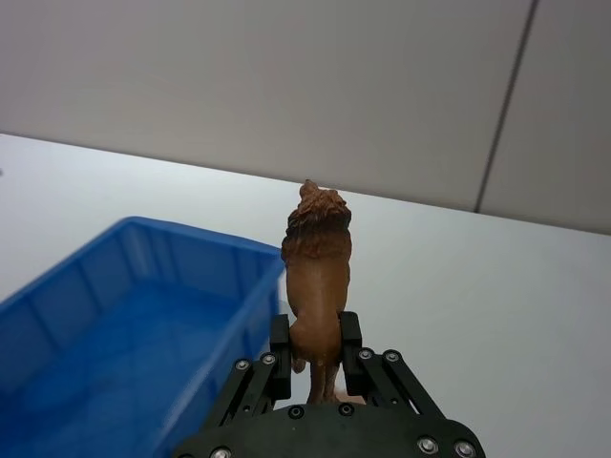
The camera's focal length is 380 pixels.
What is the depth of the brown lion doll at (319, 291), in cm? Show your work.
Actual size ~ 2.8 cm
Edges: (286, 291), (347, 291)
Apparent size = 347 - 286 = 61 px
Distance = focal length * actual size / apparent size = 380 * 2.8 / 61 = 17.4 cm
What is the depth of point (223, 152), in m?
0.583
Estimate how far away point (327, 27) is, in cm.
43.6
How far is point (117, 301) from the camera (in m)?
0.362
